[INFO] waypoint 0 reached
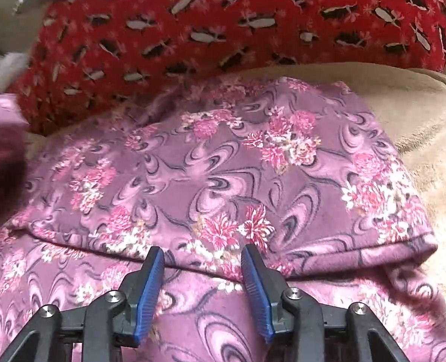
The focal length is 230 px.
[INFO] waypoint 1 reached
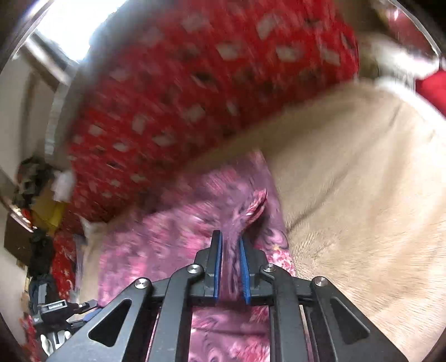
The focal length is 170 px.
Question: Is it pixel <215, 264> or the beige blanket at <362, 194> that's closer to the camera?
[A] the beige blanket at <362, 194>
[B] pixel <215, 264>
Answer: B

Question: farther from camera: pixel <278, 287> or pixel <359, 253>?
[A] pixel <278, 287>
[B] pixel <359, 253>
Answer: B

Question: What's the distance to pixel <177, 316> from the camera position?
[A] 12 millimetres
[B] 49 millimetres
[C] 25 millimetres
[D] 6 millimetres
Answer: B

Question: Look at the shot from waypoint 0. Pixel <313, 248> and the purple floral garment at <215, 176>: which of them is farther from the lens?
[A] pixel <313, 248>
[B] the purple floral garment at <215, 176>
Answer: B

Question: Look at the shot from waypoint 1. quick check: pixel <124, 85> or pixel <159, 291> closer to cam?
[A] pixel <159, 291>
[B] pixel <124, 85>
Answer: A

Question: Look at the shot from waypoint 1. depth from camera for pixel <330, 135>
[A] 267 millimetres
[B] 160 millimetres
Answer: B

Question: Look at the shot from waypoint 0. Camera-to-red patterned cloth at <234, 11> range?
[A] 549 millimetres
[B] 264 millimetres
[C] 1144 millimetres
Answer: B

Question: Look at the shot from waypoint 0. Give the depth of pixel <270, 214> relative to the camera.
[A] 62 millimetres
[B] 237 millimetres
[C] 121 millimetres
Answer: C

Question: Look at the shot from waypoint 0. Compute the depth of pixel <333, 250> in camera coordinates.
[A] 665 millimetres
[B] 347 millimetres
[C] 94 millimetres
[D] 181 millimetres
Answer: C

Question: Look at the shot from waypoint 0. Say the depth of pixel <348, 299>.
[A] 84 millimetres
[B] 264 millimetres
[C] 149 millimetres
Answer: A

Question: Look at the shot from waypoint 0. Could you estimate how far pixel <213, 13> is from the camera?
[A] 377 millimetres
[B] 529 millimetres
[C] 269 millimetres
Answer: C

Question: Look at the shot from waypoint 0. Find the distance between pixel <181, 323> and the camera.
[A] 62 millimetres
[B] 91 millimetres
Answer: B

